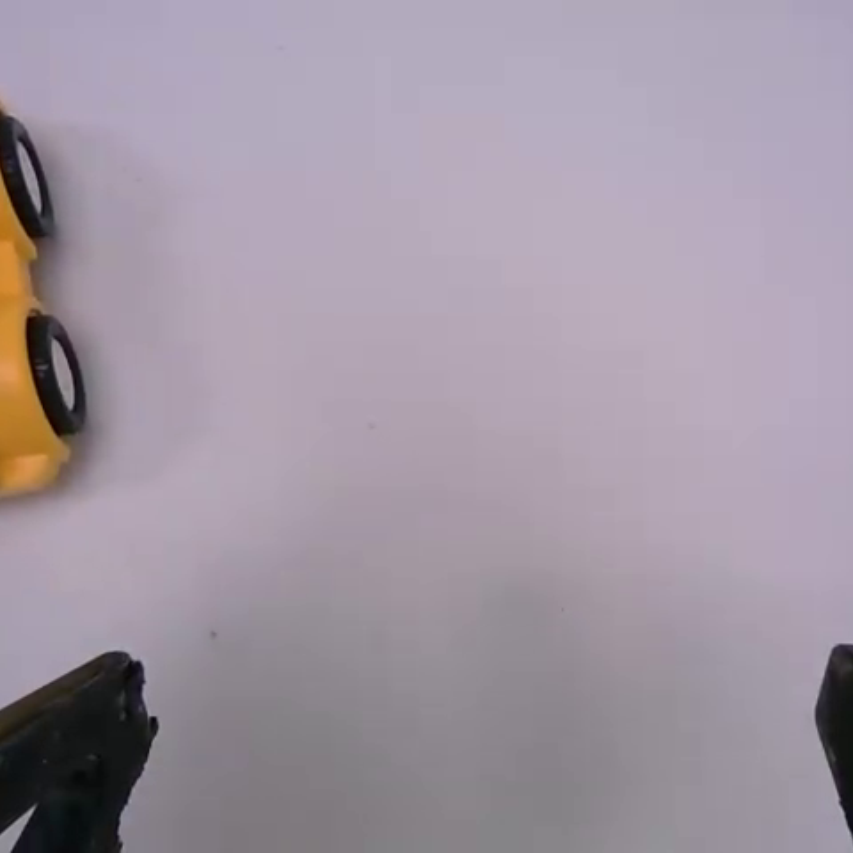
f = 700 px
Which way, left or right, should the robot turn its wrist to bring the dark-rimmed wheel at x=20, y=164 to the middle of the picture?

left

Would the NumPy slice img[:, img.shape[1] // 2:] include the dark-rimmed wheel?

no

